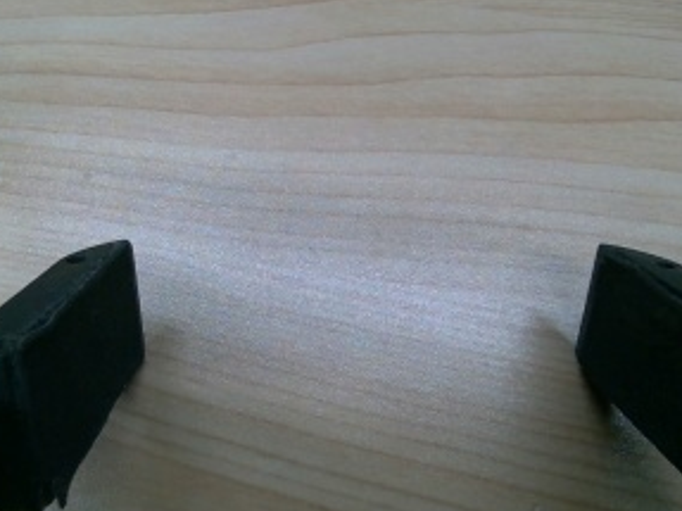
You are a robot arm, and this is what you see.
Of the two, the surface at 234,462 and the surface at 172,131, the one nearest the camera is the surface at 234,462.
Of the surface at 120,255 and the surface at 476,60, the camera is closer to the surface at 120,255.
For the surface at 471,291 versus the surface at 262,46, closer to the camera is the surface at 471,291.
